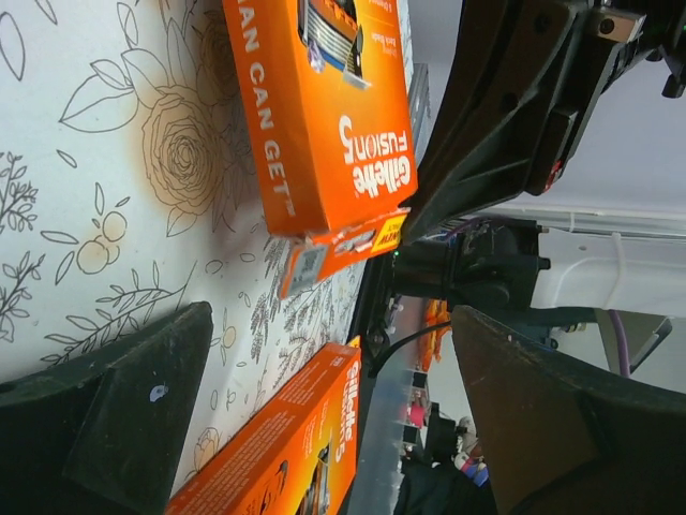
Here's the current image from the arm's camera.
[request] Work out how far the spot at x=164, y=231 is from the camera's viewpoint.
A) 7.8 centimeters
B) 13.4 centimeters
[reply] B) 13.4 centimeters
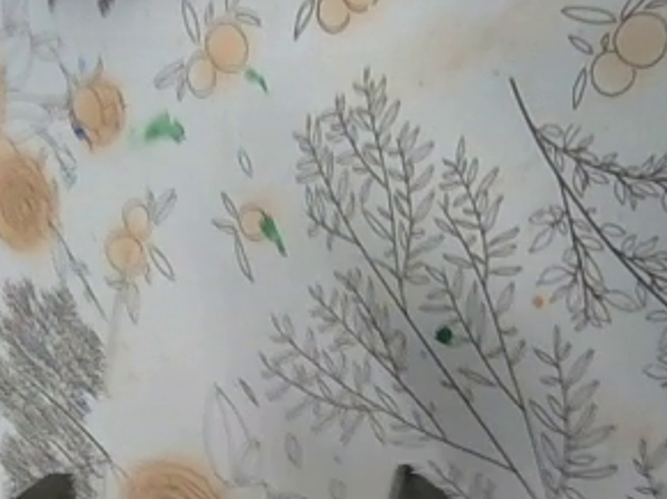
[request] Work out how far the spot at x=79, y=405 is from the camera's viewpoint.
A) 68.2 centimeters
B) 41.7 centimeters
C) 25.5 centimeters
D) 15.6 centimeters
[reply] C) 25.5 centimeters
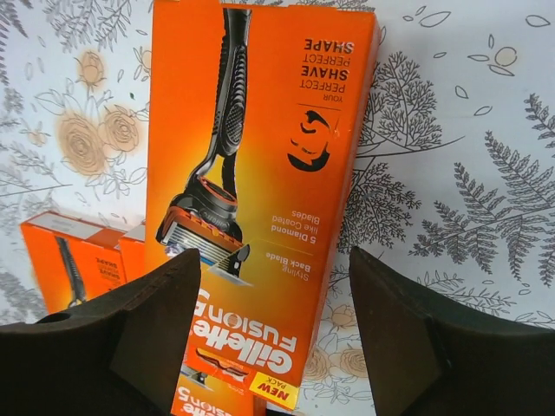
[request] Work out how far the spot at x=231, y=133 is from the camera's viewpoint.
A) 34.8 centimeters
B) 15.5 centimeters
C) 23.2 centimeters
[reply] B) 15.5 centimeters
